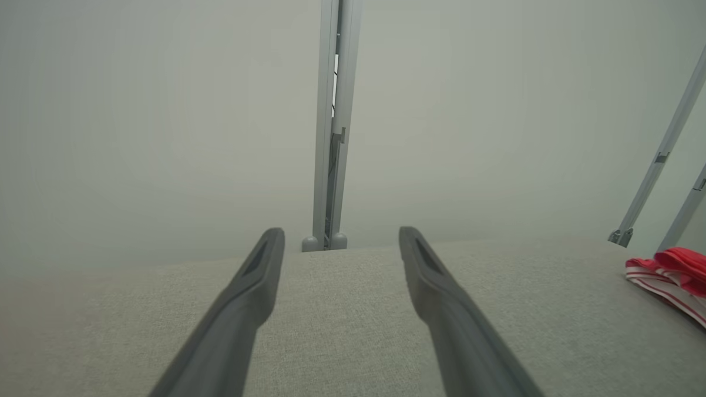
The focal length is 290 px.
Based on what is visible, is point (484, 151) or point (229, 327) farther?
point (484, 151)

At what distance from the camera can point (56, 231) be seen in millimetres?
556

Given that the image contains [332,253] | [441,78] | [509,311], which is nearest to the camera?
[509,311]

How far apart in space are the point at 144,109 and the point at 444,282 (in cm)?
64.2

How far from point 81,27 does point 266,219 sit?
47.1 cm

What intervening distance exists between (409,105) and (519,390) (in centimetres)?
67.6

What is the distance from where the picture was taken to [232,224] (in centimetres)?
65.4

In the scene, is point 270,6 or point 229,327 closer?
point 229,327

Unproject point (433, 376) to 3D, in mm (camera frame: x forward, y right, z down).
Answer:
(234, 69, 151)

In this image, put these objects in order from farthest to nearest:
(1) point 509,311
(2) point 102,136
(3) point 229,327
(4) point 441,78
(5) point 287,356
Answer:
1. (4) point 441,78
2. (2) point 102,136
3. (1) point 509,311
4. (5) point 287,356
5. (3) point 229,327

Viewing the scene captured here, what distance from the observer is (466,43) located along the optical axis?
2.129 feet

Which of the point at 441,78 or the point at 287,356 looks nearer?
the point at 287,356

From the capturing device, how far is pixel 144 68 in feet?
1.664

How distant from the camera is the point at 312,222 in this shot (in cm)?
71.1

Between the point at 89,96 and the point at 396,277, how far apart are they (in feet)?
2.024

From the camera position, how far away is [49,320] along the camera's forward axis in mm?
253

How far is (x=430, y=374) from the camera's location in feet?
0.770

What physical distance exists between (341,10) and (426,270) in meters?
0.633

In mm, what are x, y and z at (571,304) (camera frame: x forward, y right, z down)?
(345, 271, 131)

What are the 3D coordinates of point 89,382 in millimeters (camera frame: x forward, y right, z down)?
(198, -203, 142)

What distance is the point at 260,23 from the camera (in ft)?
1.756

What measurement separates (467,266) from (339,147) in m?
0.389

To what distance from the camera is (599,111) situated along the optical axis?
0.791 metres
